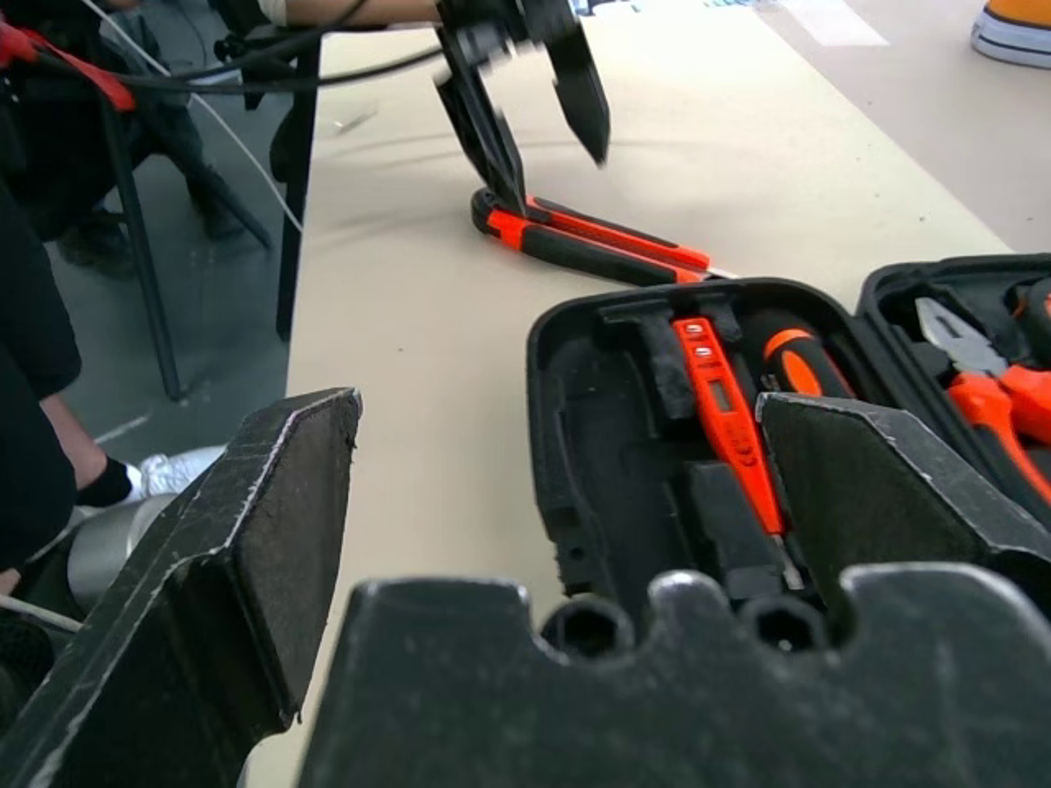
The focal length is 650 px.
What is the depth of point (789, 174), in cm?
40.9
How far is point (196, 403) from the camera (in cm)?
120.4
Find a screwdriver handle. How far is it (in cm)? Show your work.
Pixel: (1027, 386)
Edge pixels: (1024, 368), (1024, 434)
Span in pixels = 434 − 368 = 66 px
Real span ≈ 2.6 cm
Distance = focal length × real span / span in pixels = 650 × 2.6 / 66 = 25.6 cm
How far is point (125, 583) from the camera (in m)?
0.056
